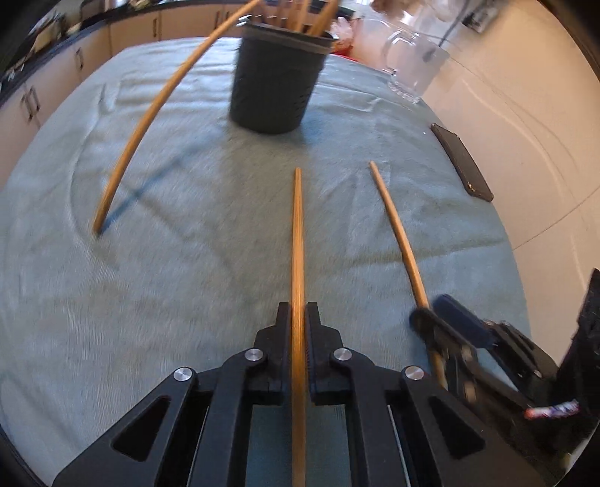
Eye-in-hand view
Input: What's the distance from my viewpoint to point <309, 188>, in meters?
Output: 0.174 meters.
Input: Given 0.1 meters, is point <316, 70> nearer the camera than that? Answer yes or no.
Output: No.
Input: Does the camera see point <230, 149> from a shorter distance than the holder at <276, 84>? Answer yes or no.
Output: No.
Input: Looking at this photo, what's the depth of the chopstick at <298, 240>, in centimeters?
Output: 14.8 centimeters.
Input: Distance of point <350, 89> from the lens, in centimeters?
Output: 29.0 centimeters.
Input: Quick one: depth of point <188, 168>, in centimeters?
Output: 15.3 centimeters.
